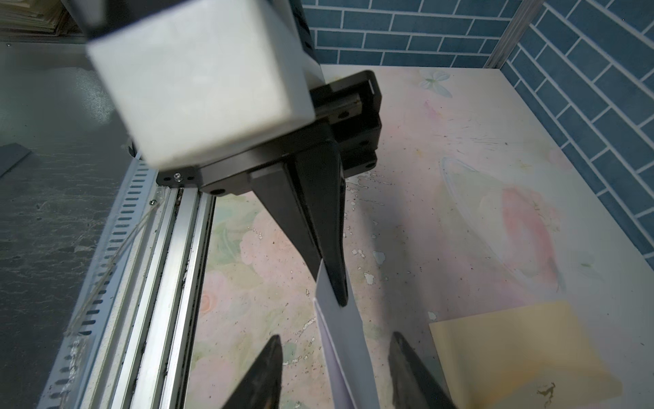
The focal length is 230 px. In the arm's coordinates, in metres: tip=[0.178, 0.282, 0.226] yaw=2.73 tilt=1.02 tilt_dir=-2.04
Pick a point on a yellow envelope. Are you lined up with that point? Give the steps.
Yellow envelope: at (518, 357)
Going straight down, the gripper lands at: (330, 346)
Offset right in the picture ≈ 0.270 m
Offset up in the picture ≈ 0.000 m
Picture right, in the arm's axes = (cos(yaw), sin(yaw)) = (cos(2.73), sin(2.73)) = (-0.916, 0.400)
Picture up, in the arm's axes = (-sin(yaw), cos(yaw)) = (-0.400, -0.916)
Move = offset right × picture right + offset up × picture up = 0.270 × (-0.916, 0.400) + 0.000 × (-0.400, -0.916) = (-0.247, 0.108) m
Target = tip + move = (0.178, 0.282) + (-0.247, 0.108) = (-0.069, 0.390) m
Length of the move = √((-0.247)² + 0.108²) = 0.270 m
Lined up (within 0.02 m)? 0.270 ≥ 0.02, so no
